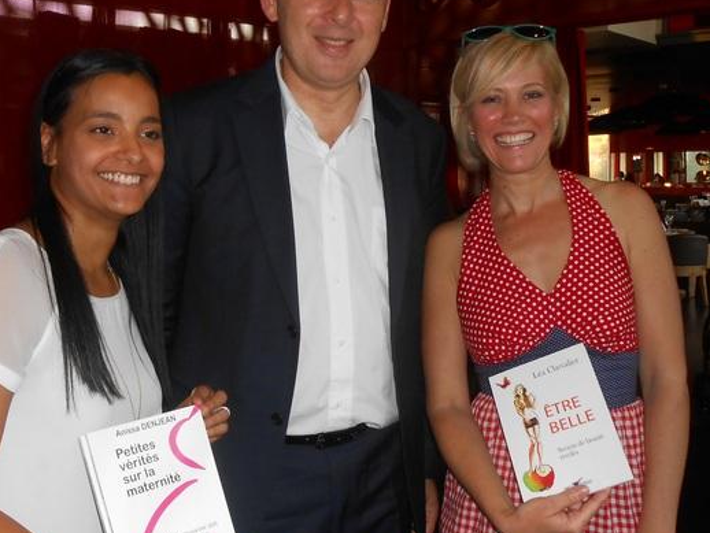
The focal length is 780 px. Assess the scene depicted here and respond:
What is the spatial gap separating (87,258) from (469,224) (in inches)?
34.2

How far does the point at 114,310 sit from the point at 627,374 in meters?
1.06

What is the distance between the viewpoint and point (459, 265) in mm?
1804

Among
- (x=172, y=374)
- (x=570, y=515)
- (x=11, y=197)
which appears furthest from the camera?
(x=11, y=197)

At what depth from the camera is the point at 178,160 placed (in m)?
1.76

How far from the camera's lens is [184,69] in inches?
194

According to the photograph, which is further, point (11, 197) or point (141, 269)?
point (11, 197)

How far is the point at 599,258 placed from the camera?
1.69 m

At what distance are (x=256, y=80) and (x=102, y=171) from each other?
24.7 inches

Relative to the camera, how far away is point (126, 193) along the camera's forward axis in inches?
55.6

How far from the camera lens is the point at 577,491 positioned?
1.52 m

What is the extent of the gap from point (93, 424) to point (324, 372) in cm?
65

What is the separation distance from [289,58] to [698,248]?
921 centimetres

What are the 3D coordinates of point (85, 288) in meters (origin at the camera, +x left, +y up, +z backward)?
(0.46, -0.04, -1.31)

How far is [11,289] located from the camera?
1162 mm

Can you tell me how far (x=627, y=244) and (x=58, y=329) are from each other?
1.17m

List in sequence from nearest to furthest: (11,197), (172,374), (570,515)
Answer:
(570,515)
(172,374)
(11,197)

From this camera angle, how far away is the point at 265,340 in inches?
68.3

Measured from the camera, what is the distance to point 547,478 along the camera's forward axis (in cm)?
153

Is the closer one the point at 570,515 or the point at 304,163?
the point at 570,515

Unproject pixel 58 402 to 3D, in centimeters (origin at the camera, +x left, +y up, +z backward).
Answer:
(47, -22, -122)

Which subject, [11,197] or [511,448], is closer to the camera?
[511,448]

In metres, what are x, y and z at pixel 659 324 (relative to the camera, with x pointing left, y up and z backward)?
(-0.63, -0.12, -1.69)
